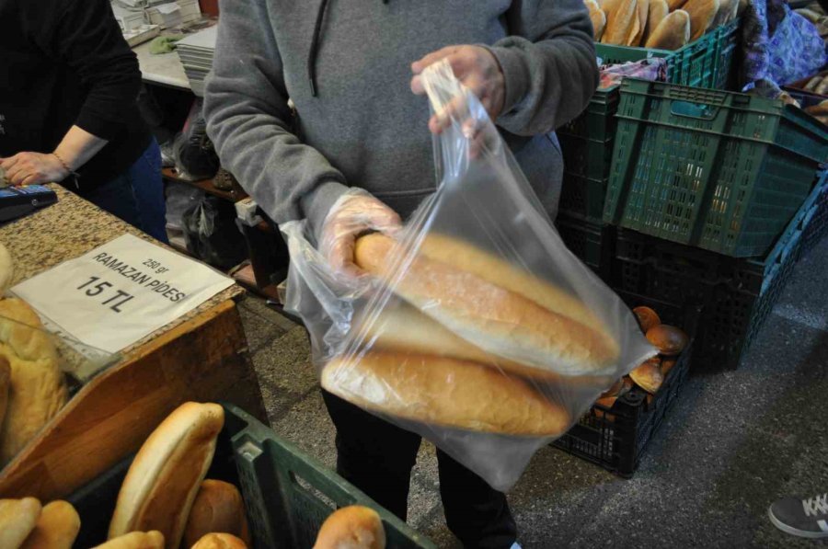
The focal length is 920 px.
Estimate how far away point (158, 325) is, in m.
1.136
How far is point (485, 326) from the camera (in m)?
0.937
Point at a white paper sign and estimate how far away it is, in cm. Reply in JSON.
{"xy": [120, 291], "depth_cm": 122.6}
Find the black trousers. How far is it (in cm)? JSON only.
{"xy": [392, 475], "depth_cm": 147.0}
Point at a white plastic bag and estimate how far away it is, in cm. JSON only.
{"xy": [466, 309], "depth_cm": 94.1}
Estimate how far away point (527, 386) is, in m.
0.981
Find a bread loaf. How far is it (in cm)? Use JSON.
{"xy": [496, 305], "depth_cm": 94.0}
